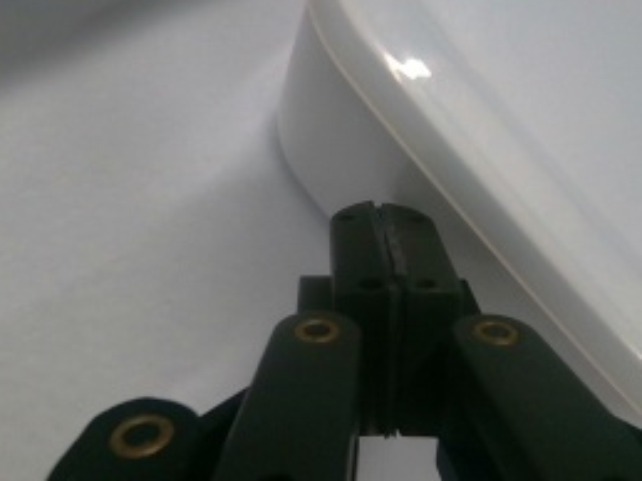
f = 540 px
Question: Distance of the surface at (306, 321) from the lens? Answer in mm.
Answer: The depth is 79 mm.

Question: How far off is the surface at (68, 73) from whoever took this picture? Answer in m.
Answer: That's 0.132 m.

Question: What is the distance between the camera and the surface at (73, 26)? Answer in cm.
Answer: Roughly 13.6 cm.

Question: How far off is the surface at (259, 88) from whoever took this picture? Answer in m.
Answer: Depth: 0.145 m.

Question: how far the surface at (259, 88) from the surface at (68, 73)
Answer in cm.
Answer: ~4.6 cm

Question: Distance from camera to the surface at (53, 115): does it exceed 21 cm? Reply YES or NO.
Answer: NO

